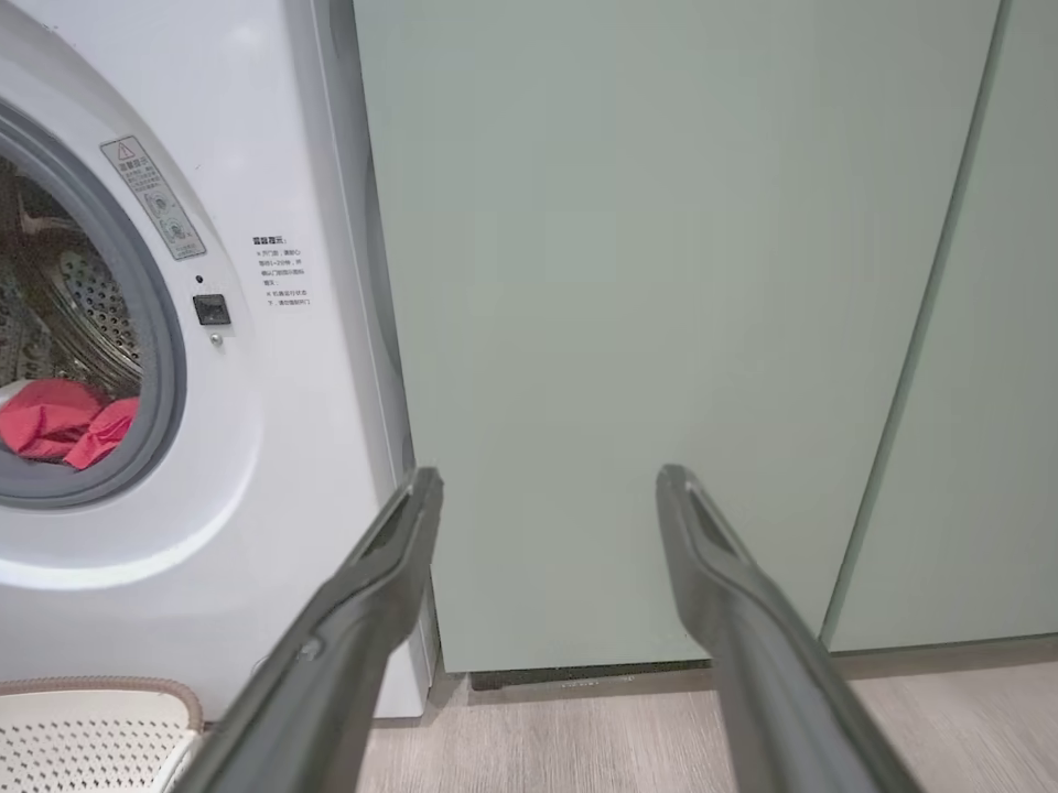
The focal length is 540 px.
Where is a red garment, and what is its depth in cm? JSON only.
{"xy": [39, 422], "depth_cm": 52.2}
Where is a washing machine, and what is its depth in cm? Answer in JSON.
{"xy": [111, 238], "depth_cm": 38.0}
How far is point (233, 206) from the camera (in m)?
0.358
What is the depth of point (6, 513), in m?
0.492
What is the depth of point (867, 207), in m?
0.399
